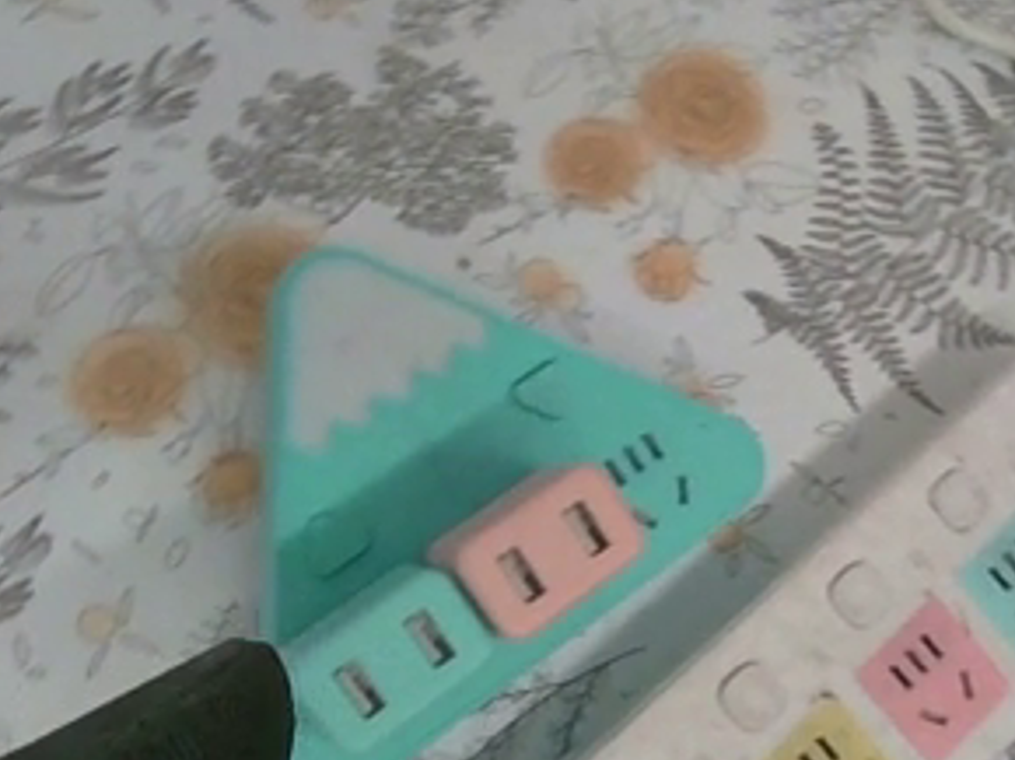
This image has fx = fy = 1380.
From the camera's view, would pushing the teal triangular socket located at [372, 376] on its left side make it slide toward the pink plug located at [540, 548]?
yes
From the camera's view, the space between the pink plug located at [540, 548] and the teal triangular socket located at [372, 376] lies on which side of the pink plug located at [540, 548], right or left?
left
